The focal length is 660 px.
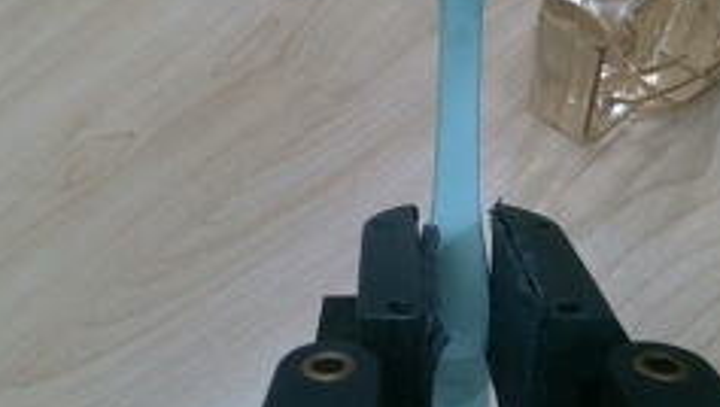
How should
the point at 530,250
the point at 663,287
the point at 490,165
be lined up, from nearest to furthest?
the point at 530,250 → the point at 663,287 → the point at 490,165

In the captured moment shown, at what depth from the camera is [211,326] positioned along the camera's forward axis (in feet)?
0.741

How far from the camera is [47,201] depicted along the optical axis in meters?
0.252

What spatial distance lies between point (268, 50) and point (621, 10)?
0.139m

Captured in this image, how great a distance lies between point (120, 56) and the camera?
0.901 feet

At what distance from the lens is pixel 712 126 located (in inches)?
9.12

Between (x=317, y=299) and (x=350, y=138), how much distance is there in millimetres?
62

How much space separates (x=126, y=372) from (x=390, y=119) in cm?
12.8

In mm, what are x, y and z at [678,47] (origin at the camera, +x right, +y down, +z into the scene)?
(95, -46, 192)

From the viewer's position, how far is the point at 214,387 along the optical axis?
217 mm

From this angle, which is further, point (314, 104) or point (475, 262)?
point (314, 104)

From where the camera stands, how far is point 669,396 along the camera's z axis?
6.5cm

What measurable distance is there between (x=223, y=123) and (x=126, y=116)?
0.040 m

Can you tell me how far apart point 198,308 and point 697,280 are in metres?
0.167

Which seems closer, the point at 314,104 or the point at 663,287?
the point at 663,287

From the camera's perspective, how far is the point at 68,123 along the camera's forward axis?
265mm

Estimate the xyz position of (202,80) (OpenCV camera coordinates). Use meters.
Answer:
(-0.062, -0.049, 0.266)

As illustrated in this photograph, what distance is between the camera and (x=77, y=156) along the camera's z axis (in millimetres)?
258

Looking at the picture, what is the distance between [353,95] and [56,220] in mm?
120

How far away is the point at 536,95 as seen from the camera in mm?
233

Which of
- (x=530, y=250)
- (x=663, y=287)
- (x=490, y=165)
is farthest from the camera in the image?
(x=490, y=165)

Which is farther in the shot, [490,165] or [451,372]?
[490,165]

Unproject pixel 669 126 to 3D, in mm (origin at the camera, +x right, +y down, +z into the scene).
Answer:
(112, -28, 234)
